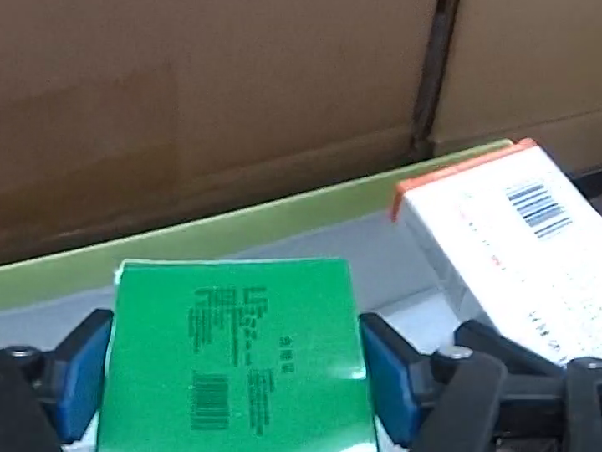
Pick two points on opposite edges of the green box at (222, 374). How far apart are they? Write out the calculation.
Real size ≈ 5.0 cm
Endpoints: (105, 373), (370, 377)
Size in pixels = √((370 - 105)² + (377 - 373)²) = 265 px
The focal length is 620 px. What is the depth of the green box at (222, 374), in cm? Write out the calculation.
Depth = focal length × real size / size in pixels = 620 × 5.0 / 265 = 11.7 cm
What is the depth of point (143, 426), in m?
0.104
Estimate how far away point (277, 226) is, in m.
0.246
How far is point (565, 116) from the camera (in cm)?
34.8
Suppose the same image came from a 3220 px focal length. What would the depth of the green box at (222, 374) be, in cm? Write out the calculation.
Depth = focal length × real size / size in pixels = 3220 × 5.0 / 265 = 60.8 cm
